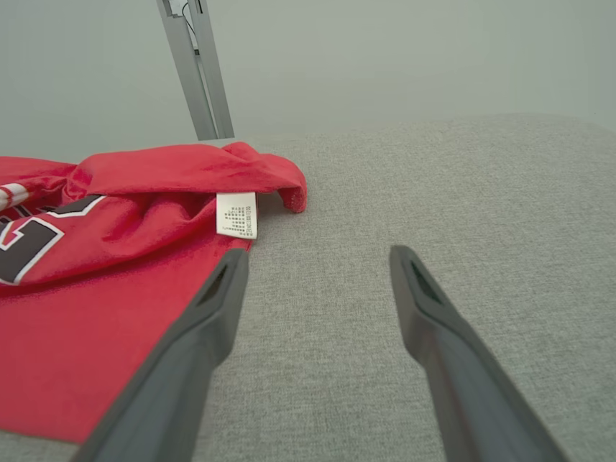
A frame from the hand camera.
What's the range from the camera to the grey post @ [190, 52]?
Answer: It's about 62.0 centimeters away.
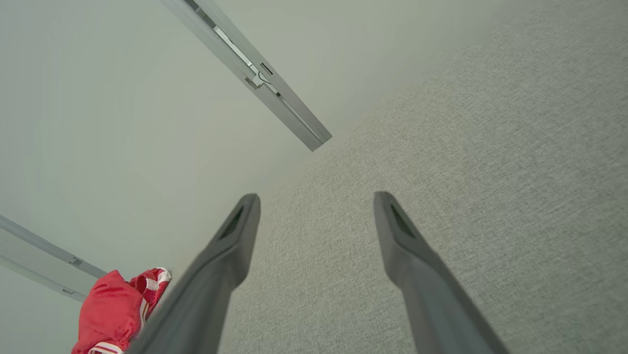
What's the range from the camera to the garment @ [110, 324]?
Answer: It's about 45.3 centimeters away.
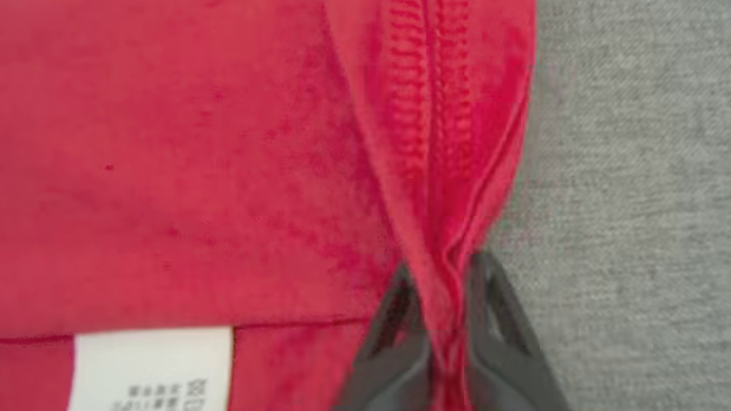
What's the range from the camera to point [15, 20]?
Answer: It's about 11.7 centimeters away.
